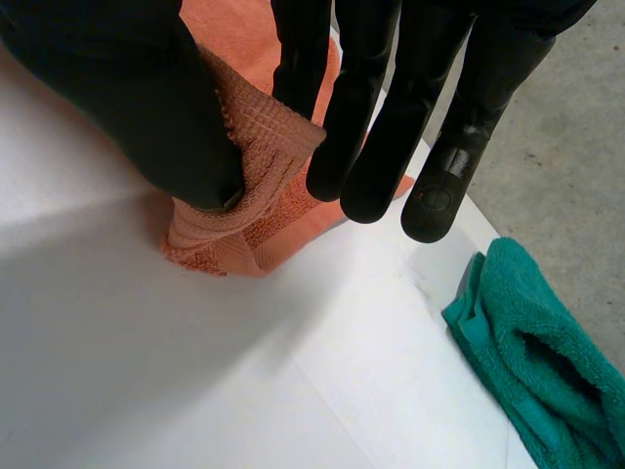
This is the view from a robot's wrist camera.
| distance from camera to the spot at pixel column 100, row 400 (cm) | 12.0 |
| the spot at pixel column 37, row 317 z-depth (cm) | 12.1 |
| camera depth of the spot at pixel column 322, row 158 (cm) | 14.5 |
| the spot at pixel column 54, row 176 depth estimate (cm) | 15.0 |
| depth at the spot at pixel column 129, row 225 (cm) | 16.1 |
| the spot at pixel column 308, row 351 depth from viewpoint (cm) | 19.0 |
| the spot at pixel column 566, row 226 depth value (cm) | 58.6 |
| est. distance the spot at pixel column 129, row 225 to the spot at pixel column 100, row 400 (cm) | 7.0 |
